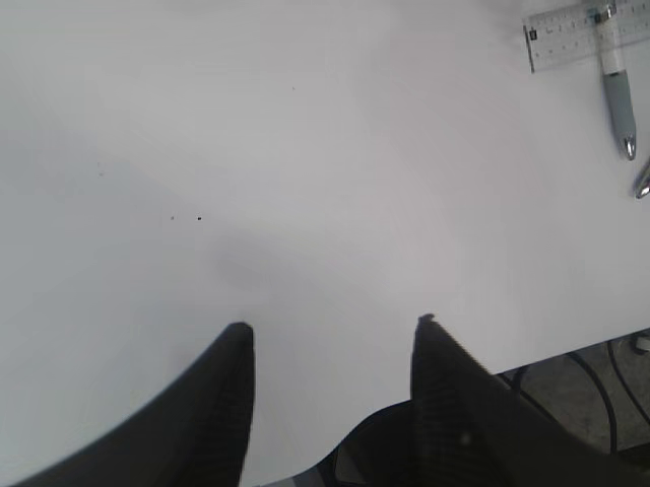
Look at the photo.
Looking at this photo, what's the depth of pixel column 324, row 372 in centimeters?
Answer: About 28.7 centimeters
Depth estimate for pixel column 258, row 468, please. In centimeters, please.
Answer: About 28.4 centimeters
What distance separates pixel column 72, row 162 from the camera in centimeters?
Answer: About 23.5 centimeters
